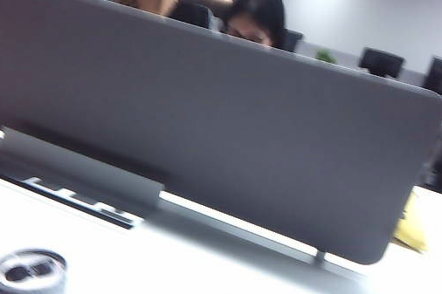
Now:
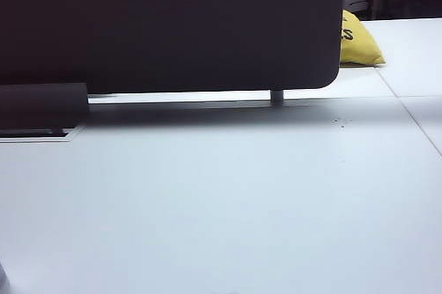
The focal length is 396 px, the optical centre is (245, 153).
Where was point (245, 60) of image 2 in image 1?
[303, 217]
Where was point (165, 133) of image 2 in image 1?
[212, 258]
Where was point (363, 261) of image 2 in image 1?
out of view
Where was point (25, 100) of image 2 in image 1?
[109, 178]
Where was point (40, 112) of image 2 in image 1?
[116, 191]
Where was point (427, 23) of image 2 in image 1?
out of view
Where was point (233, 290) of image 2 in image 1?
out of view
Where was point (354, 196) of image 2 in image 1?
out of view
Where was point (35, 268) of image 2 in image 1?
out of view
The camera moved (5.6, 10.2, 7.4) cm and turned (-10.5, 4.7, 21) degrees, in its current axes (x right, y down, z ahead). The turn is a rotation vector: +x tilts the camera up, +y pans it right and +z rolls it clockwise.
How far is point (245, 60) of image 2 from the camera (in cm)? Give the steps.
Same point in image 1: (303, 217)
Lens distortion: small
Corrected for the turn = (303, 217) rotated by (10.5, -4.7, -21) degrees = (276, 127)
Disparity in y = 127 − 60 = 67 px
Pixels from centre = 127 − 153 = -26 px
Depth = (focal length × move down − pixels from centre × move ahead) / disparity = (396 × 10.2 − (-26) × 7.4) / 67 = (4039.2 − (-192.4)) / 67 = 4231.6 / 67 = 63.2 cm
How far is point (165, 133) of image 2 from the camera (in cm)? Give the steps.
Same point in image 1: (212, 258)
Lens distortion: small
Corrected for the turn = (212, 258) rotated by (10.5, -4.7, -21) degrees = (207, 196)
Disparity in y = 196 − 133 = 63 px
Pixels from centre = 196 − 153 = 43 px
Depth = (focal length × move down − pixels from centre × move ahead) / disparity = (396 × 10.2 − 43 × 7.4) / 63 = (4039.2 − 318.2) / 63 = 3721 / 63 = 59.1 cm
